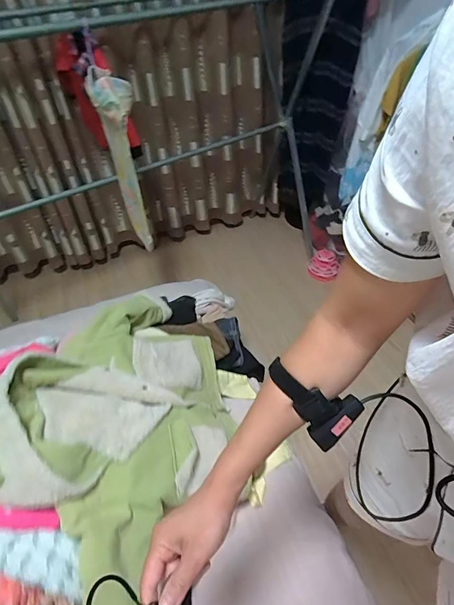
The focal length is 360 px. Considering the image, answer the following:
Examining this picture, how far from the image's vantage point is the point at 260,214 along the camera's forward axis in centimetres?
249.4

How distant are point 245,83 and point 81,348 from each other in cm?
199.8

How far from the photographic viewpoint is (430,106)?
189mm

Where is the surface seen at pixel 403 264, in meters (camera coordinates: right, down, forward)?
(0.139, -0.030, 0.285)

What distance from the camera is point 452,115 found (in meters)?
0.183

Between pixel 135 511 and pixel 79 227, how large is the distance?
1658 millimetres

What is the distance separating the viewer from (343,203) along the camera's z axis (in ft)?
4.999

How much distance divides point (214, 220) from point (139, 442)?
1890 mm

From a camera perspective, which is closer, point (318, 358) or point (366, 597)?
point (318, 358)

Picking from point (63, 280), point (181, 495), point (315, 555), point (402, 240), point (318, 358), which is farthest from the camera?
point (63, 280)

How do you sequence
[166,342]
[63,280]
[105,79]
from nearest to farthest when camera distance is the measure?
1. [166,342]
2. [105,79]
3. [63,280]

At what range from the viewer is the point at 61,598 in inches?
20.15

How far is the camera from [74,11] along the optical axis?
1243 millimetres

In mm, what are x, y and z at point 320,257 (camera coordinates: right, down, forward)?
(509, -245, 1973)

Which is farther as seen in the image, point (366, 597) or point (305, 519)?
point (305, 519)

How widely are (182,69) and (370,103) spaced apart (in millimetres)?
1008

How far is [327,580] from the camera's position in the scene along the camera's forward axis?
67.0cm

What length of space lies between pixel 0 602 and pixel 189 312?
2.360 feet

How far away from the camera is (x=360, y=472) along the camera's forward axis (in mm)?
598

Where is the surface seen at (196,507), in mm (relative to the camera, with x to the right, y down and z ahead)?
(-32, 219, 389)

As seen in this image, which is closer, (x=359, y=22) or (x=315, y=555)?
(x=315, y=555)

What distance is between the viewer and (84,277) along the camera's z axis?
212.9 cm

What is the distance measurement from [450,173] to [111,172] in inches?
77.54
